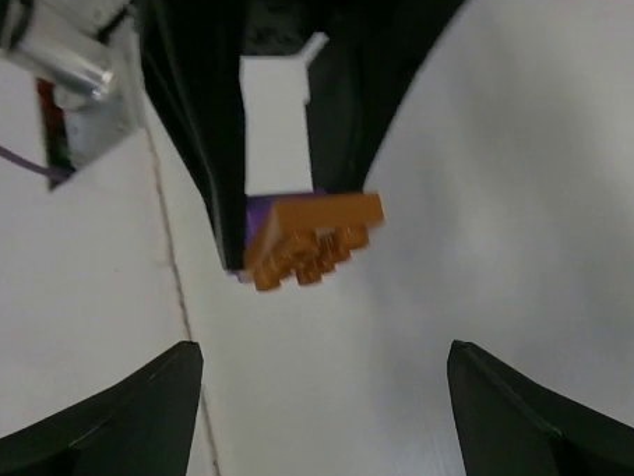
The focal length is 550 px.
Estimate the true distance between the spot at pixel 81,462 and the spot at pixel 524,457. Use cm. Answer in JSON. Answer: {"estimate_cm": 7.3}
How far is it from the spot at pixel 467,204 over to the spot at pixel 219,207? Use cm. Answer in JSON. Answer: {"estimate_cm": 18.6}
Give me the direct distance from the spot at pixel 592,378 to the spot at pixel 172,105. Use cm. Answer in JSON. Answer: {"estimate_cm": 23.5}
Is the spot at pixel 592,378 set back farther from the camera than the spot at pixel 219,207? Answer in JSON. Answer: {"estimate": true}
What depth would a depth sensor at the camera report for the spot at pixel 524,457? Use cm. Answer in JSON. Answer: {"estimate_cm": 9.4}
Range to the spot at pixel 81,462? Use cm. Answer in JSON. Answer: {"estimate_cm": 7.9}
